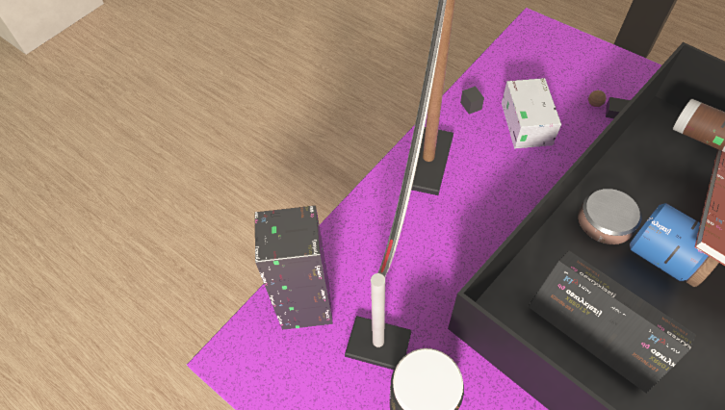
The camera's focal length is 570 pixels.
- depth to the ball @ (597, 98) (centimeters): 100.4
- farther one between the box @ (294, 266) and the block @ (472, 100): block
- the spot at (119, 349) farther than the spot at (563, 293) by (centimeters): 68.8
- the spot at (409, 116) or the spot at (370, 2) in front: spot at (409, 116)
